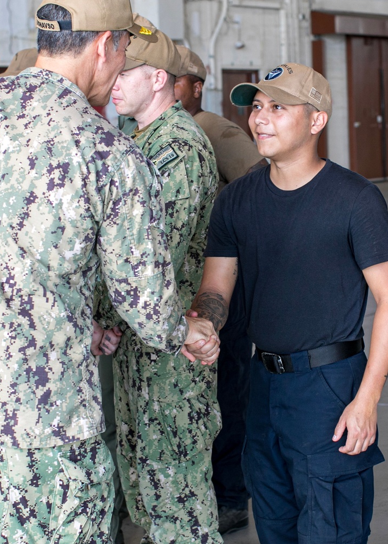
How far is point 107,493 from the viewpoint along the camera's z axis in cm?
188

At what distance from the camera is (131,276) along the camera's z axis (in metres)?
1.82

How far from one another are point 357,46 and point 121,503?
16.2m

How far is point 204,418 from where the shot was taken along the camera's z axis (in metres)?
2.74

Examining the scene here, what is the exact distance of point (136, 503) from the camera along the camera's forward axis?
2891 millimetres

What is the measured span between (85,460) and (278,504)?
74 centimetres

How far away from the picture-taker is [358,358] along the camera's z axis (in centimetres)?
230

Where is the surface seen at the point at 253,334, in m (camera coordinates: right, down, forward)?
(0.17, 0.17, 2.40)

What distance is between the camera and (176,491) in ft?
8.82

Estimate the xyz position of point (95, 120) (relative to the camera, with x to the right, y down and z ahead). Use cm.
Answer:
(-21, -32, 179)

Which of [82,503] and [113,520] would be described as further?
[113,520]

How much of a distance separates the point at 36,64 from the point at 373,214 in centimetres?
92

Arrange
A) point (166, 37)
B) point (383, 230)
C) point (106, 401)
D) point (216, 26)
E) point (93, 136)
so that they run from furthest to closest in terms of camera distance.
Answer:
point (216, 26)
point (106, 401)
point (166, 37)
point (383, 230)
point (93, 136)

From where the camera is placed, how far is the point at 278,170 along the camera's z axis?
236 cm

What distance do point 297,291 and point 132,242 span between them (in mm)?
651

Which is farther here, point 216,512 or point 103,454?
point 216,512

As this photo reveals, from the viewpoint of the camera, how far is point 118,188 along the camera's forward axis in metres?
1.76

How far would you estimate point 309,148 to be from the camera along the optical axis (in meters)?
2.32

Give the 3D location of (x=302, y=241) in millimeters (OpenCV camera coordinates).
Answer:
(287, -81, 2273)

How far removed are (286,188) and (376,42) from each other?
56.3ft

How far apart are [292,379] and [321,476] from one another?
25 cm

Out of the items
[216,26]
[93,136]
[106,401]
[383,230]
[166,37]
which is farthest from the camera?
[216,26]
